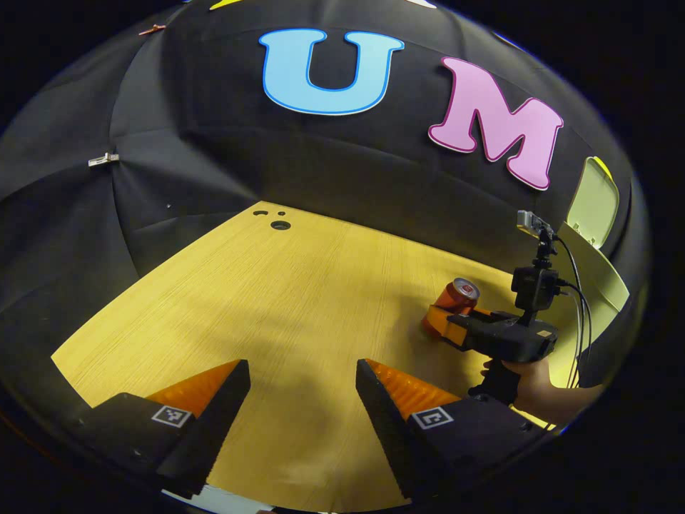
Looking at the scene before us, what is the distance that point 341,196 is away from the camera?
59.7 cm

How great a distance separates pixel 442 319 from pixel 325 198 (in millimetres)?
458

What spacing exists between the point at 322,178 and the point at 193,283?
422mm

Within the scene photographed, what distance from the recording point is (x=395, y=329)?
372 mm

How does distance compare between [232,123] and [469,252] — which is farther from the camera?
[469,252]

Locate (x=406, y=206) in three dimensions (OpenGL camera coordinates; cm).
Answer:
(17.1, 14.9, -57.4)

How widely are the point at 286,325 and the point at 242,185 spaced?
0.511 metres

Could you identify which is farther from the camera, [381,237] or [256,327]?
[381,237]

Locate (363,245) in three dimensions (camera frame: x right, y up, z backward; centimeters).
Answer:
(5.6, 3.3, -59.9)

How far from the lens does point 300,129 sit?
1.528 ft

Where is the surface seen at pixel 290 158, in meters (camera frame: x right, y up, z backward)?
(-0.123, 0.292, -0.529)

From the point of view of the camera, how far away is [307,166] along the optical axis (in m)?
0.544

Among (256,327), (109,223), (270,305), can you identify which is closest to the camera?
(256,327)

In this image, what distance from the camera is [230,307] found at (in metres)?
0.325

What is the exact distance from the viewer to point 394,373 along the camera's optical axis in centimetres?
12.8

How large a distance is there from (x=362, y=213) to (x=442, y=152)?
11.36 inches

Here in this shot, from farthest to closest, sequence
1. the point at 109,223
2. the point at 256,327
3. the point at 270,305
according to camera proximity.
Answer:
the point at 109,223
the point at 270,305
the point at 256,327

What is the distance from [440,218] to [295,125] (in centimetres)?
45.4

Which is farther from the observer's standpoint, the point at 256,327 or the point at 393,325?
the point at 393,325

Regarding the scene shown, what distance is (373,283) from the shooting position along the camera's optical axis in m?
0.474

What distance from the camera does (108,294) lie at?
0.482m

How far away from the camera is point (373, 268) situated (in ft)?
1.700

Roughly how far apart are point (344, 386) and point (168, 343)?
25.7 cm
